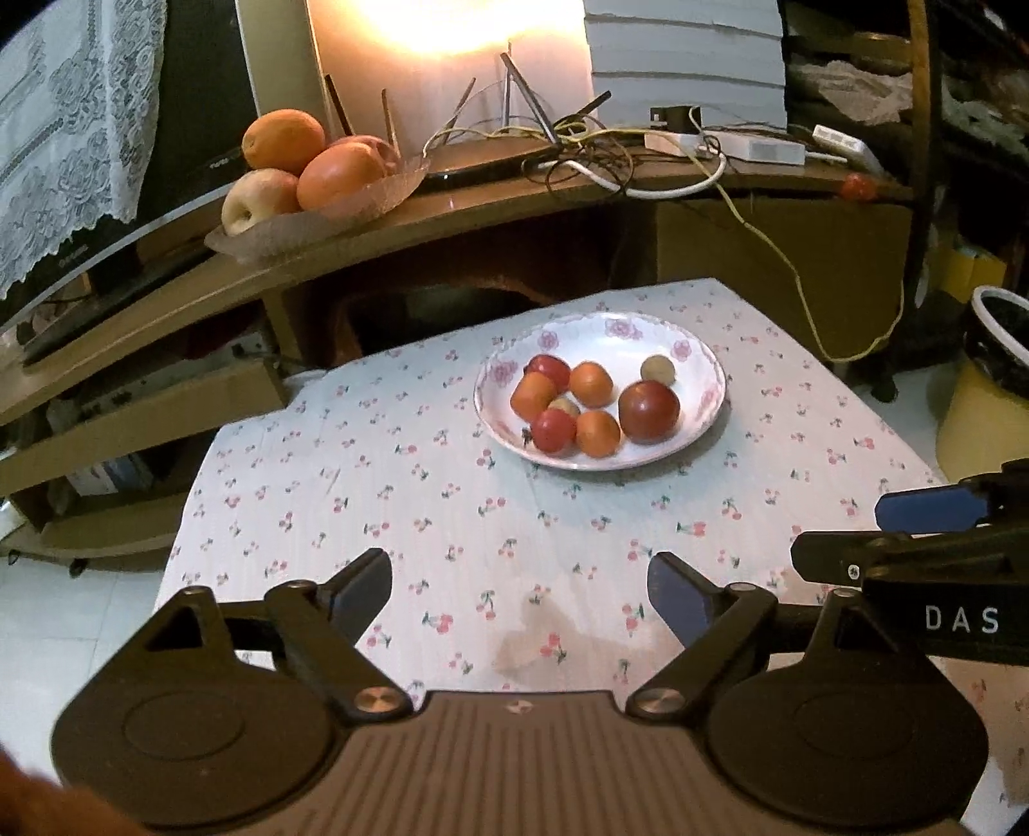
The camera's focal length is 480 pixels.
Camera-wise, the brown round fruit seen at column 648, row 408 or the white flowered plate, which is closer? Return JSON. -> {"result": "brown round fruit"}
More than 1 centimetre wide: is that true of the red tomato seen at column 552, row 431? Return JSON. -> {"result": true}
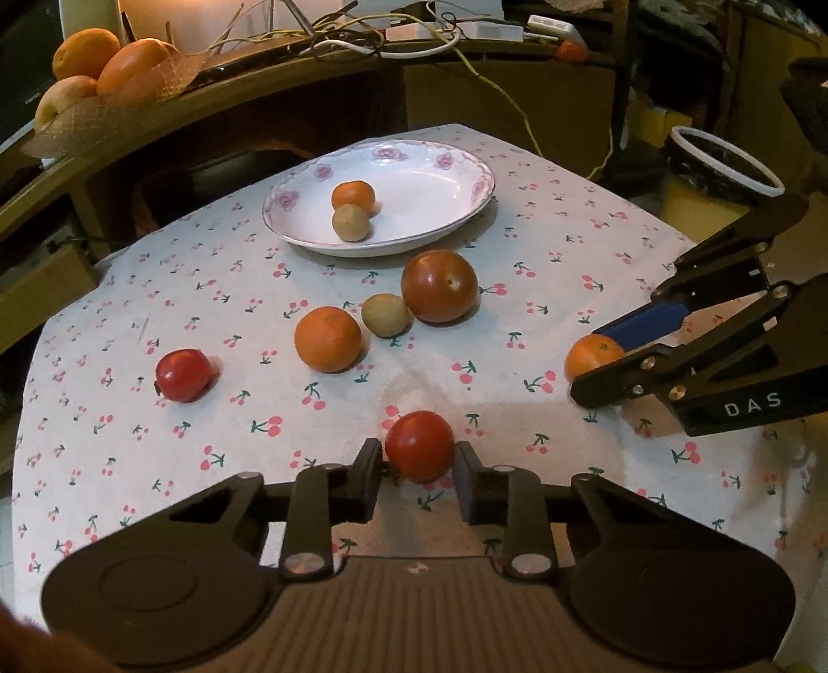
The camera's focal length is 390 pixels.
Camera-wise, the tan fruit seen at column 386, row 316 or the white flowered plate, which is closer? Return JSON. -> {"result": "tan fruit"}
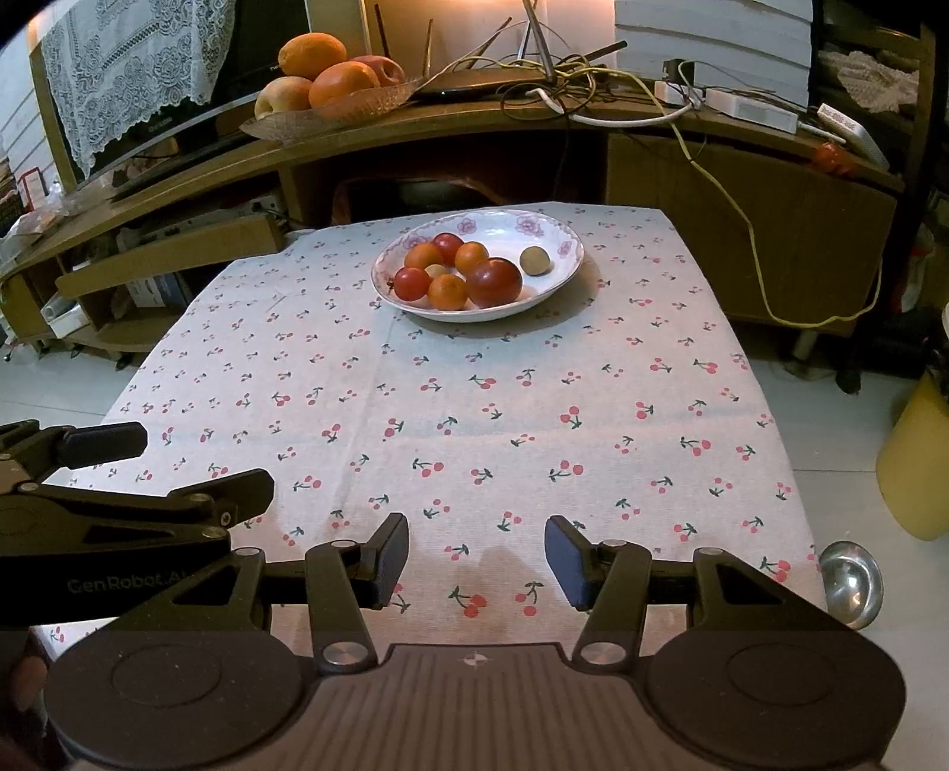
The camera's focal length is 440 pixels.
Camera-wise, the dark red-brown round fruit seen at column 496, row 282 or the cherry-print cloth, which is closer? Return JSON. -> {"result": "cherry-print cloth"}
